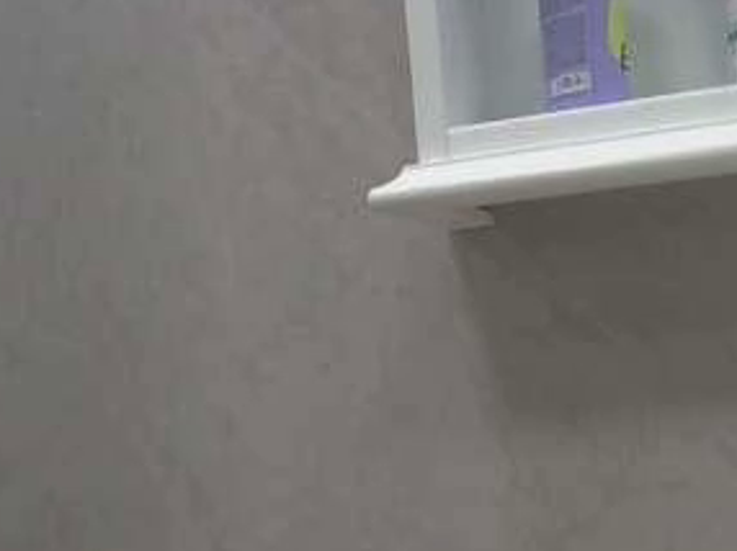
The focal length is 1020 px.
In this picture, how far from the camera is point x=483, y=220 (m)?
It's about 0.614 metres away.

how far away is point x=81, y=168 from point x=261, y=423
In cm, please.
It's about 22.3 centimetres.

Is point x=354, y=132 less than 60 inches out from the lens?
Yes

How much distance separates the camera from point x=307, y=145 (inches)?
It's about 26.5 inches away.

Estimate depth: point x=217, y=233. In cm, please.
The camera is 69.8 centimetres from point x=217, y=233.

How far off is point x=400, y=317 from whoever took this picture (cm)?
Estimated at 64.6 centimetres.

